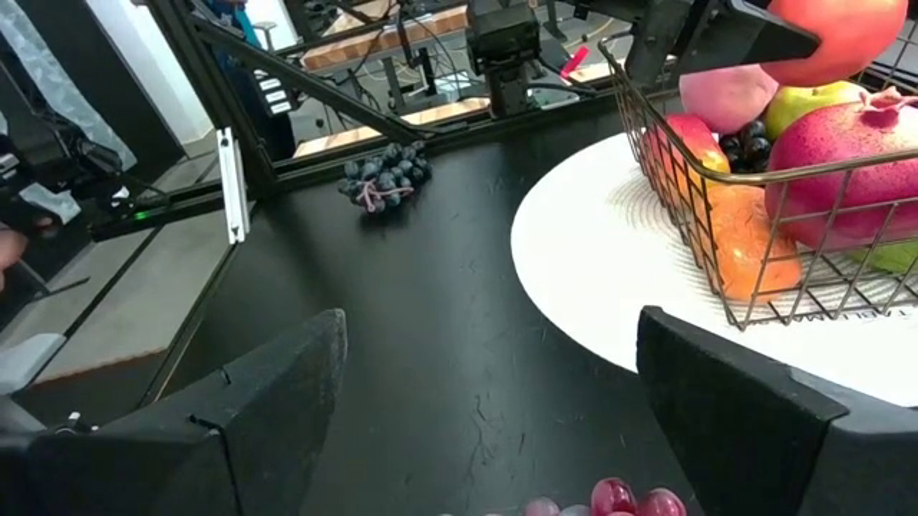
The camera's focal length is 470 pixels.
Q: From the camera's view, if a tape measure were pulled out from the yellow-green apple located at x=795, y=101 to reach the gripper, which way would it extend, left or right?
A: Left.
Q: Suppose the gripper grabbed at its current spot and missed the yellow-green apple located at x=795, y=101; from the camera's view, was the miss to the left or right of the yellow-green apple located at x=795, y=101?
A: Left.
